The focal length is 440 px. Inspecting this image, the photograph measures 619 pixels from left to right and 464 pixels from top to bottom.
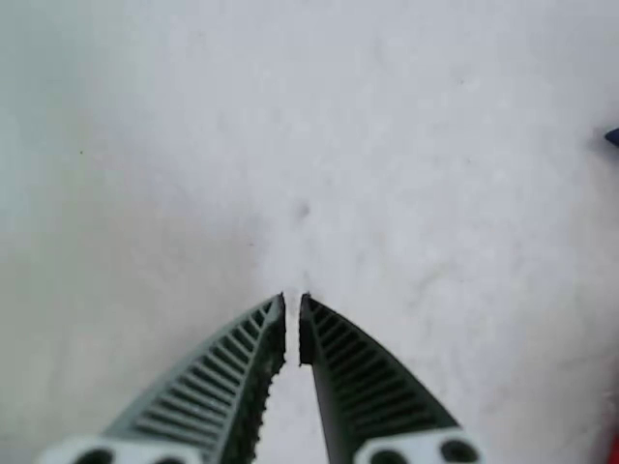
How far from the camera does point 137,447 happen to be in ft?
0.243

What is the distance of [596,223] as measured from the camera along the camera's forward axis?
16.4cm

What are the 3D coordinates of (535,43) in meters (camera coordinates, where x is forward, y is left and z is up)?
(0.173, -0.089, 0.075)

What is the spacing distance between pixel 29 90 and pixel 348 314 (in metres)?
0.148

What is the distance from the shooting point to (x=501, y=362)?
0.157 metres

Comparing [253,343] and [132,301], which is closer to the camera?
[253,343]

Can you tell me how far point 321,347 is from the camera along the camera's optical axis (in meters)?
0.107

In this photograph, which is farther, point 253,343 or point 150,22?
point 150,22

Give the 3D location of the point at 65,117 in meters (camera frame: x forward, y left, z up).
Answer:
(0.167, 0.093, 0.044)

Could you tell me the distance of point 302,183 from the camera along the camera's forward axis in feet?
0.539

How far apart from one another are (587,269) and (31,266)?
203 mm

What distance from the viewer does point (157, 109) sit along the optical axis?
0.549 feet

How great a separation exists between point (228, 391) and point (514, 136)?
14.0 cm

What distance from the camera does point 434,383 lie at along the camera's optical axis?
0.510 ft

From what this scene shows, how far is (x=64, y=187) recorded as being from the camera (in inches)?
6.43

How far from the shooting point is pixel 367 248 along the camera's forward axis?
0.529 ft

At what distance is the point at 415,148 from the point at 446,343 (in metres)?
0.073

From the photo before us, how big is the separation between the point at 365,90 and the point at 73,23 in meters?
0.117

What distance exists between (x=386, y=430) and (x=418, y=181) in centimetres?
10.4

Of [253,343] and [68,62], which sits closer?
[253,343]

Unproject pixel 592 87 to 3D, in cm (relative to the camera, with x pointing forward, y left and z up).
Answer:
(17.1, -11.0, 5.7)
